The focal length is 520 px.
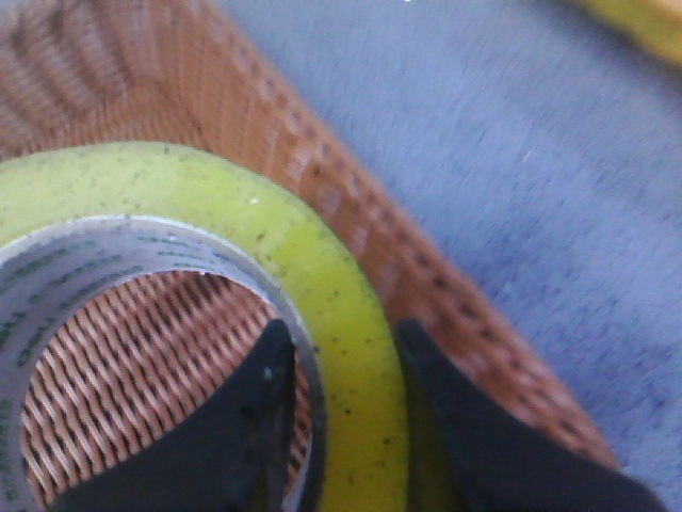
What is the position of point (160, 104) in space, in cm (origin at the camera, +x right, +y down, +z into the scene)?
(-10.3, -7.4, 30.0)

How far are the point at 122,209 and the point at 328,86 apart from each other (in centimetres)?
23.7

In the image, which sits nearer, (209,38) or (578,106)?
(209,38)

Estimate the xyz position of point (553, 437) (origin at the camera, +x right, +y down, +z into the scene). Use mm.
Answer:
(65, 63, 164)

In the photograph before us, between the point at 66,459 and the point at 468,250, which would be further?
the point at 468,250

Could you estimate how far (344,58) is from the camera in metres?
0.32

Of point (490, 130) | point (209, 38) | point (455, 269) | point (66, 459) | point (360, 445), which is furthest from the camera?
point (490, 130)

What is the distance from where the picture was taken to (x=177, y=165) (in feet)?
0.33

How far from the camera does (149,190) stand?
0.319ft

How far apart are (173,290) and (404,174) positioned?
0.13 m

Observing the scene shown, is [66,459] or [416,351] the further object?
[66,459]

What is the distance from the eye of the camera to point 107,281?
123 mm

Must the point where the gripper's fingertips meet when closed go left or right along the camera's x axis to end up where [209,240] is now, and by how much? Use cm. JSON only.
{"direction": "left", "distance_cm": 2.4}

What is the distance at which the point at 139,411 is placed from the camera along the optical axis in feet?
0.75

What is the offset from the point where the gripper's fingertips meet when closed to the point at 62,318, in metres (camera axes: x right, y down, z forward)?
(-0.065, -0.014, 0.008)

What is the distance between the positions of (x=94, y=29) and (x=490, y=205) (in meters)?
0.23

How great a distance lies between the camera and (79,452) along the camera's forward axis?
0.22 metres

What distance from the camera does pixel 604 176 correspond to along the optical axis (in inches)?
10.80

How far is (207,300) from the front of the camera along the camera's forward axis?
249mm

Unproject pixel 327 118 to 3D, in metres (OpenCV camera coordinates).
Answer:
(-0.008, -0.067, 0.304)

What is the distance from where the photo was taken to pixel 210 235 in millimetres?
97

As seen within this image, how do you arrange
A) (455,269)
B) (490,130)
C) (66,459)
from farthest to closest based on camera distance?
(490,130)
(66,459)
(455,269)

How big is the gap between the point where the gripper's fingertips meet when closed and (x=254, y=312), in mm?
135

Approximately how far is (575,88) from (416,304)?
184 mm

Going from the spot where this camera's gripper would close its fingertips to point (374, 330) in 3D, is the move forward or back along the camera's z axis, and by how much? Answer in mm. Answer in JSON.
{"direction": "back", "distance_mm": 20}

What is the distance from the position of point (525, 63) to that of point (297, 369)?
0.26 meters

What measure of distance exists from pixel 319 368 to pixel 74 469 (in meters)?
0.18
